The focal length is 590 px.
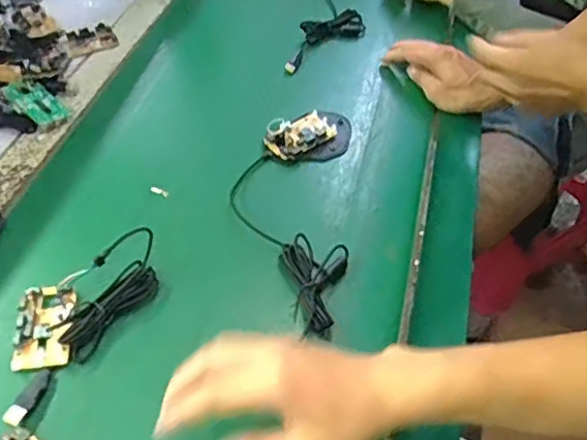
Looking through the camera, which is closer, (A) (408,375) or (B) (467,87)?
(A) (408,375)

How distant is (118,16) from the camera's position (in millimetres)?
902

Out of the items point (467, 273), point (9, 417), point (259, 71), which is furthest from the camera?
point (259, 71)

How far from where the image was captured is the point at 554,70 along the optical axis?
596mm

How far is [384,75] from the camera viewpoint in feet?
2.752

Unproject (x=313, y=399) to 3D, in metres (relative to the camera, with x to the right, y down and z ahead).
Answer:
(0.013, 0.113, 0.376)

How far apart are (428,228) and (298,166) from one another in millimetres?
163

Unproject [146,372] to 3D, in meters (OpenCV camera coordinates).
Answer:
(-0.127, 0.131, 0.512)

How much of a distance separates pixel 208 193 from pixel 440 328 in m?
0.281

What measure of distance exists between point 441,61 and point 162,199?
0.400 m

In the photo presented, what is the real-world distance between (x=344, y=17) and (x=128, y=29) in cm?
32.4

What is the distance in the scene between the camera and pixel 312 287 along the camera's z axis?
1.760 feet

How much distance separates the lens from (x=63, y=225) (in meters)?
0.610

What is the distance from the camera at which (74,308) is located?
1.742 ft

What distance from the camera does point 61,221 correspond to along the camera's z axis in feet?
2.014

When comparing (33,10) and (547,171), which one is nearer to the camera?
(33,10)

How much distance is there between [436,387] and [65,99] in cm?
56.9

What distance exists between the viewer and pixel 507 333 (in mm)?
1500

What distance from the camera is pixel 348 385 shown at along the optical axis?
1.295 feet

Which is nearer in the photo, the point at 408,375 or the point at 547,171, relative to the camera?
the point at 408,375

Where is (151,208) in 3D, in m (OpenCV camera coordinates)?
(-0.148, -0.012, 0.621)

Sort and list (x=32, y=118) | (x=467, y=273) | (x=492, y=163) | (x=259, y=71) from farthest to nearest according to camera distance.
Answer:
(x=492, y=163), (x=259, y=71), (x=32, y=118), (x=467, y=273)

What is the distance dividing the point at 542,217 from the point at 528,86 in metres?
0.566
